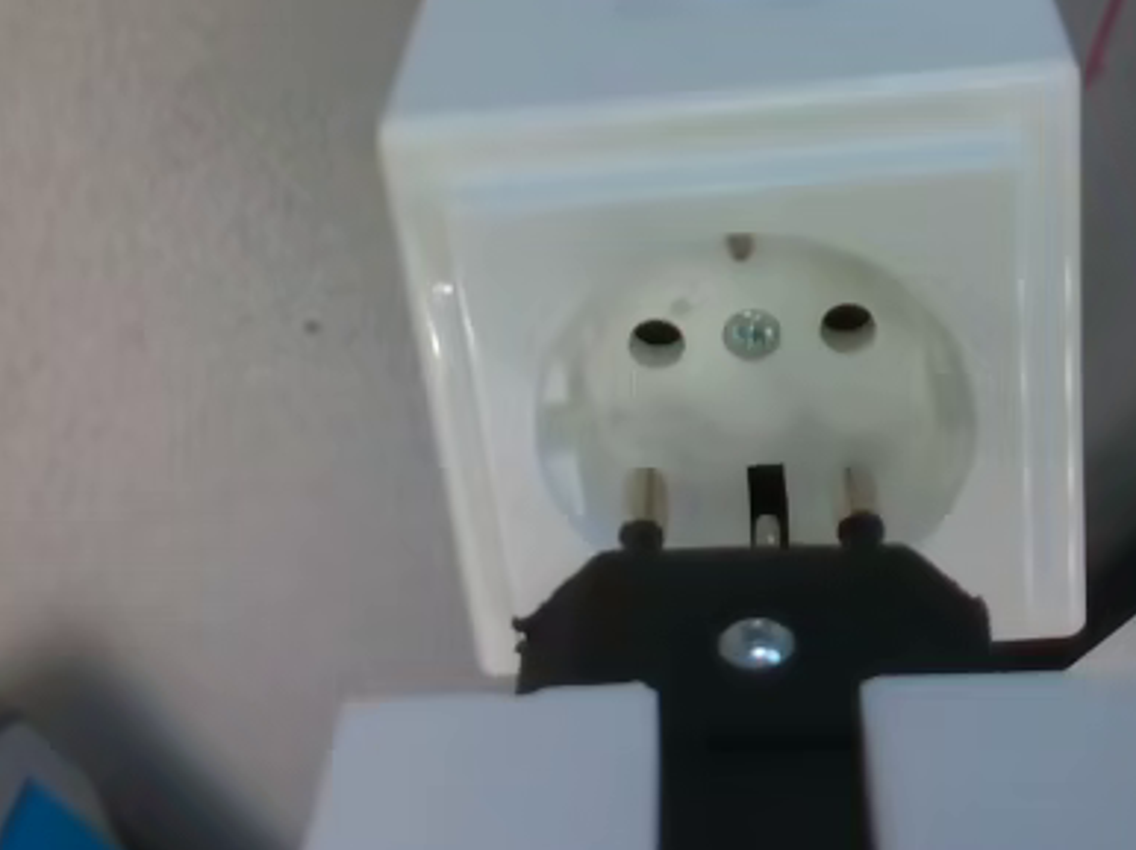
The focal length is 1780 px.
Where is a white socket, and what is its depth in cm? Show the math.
Position in the image: (778, 130)
Edge pixels: (413, 313), (1077, 268)
Size in pixels = √((1077 - 413)² + (313 - 268)²) = 666 px
Physical size ≈ 5.9 cm
Depth = focal length × physical size / size in pixels = 1780 × 5.9 / 666 = 15.8 cm
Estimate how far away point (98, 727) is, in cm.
24.4
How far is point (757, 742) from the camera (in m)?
0.11
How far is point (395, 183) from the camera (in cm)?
15.4
